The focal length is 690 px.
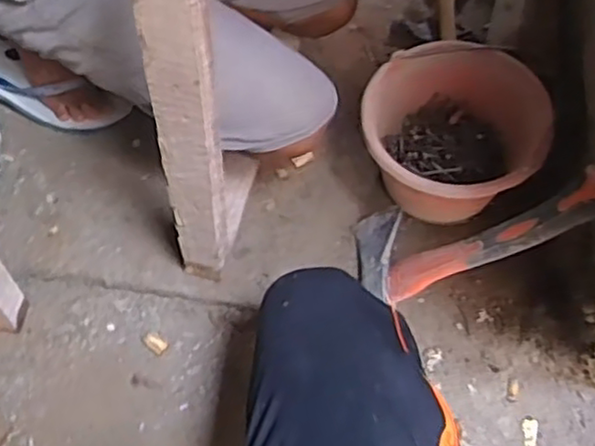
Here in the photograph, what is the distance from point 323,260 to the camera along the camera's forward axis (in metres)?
0.969

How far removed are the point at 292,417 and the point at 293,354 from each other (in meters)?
0.060

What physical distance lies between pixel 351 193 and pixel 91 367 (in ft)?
1.420

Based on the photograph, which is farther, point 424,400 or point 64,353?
point 64,353

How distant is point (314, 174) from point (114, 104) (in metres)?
0.307

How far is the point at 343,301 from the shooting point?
69.2 centimetres

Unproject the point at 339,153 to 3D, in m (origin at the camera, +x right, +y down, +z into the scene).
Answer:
(0.063, -0.104, 1.032)

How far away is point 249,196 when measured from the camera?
1000 millimetres

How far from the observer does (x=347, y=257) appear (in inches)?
38.32

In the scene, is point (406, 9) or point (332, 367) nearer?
point (332, 367)

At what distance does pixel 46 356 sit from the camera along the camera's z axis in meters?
0.914

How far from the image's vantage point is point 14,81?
103.0 cm

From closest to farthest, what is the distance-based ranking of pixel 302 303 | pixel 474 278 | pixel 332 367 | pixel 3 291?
pixel 332 367 < pixel 302 303 < pixel 3 291 < pixel 474 278

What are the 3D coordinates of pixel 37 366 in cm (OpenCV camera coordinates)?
(-33.8, 18.6, 90.7)

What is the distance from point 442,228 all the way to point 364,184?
13.2 cm

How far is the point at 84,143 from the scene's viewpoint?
101.2 cm

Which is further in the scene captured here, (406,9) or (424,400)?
(406,9)

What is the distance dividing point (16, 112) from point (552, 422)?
33.92 inches

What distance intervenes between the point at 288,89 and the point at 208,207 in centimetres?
16.8

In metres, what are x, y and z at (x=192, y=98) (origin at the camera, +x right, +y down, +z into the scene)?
(-0.094, -0.112, 0.623)

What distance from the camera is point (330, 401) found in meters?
0.606

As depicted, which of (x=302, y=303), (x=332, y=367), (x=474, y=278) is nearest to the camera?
(x=332, y=367)

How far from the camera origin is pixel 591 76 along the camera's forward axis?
835 mm
